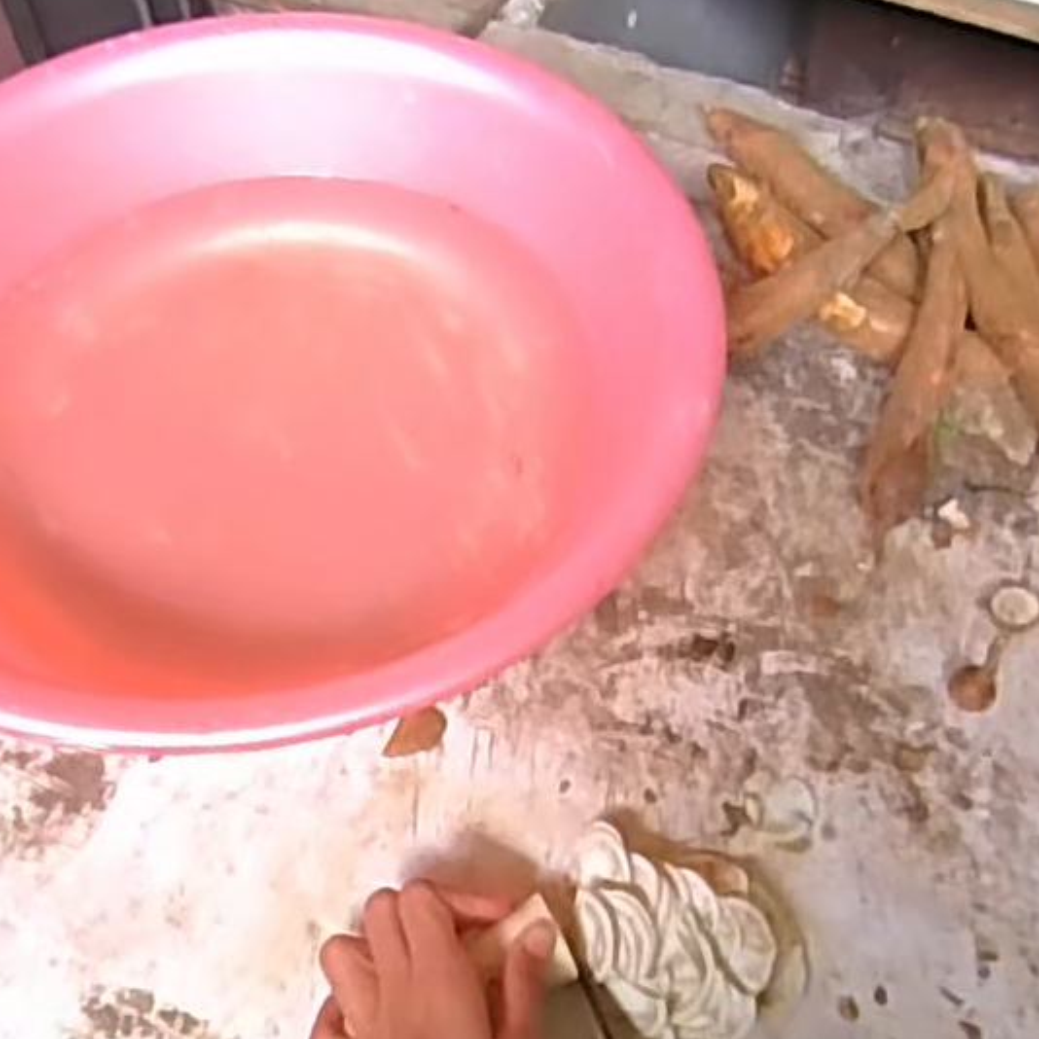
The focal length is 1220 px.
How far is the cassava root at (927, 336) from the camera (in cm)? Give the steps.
Edges: (955, 127), (880, 541)
Real size ≈ 22.2 cm
Size in pixels = sqrt((955 - 880)^2 + (541 - 127)^2) = 421 px
Depth = focal length * real size / size in pixels = 1220 * 22.2 / 421 = 64.3 cm
